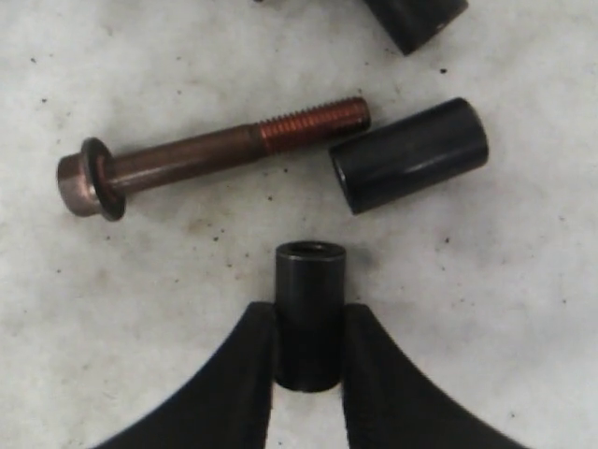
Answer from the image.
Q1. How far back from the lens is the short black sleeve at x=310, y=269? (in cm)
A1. approximately 10.4 centimetres

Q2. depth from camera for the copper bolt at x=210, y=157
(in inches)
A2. approximately 4.3 inches

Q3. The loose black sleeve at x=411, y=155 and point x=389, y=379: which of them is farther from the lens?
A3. the loose black sleeve at x=411, y=155

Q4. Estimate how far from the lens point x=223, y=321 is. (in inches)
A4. approximately 5.0 inches

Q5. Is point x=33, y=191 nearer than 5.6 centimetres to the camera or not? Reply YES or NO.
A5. NO

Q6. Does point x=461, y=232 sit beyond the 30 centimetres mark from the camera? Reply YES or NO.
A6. NO

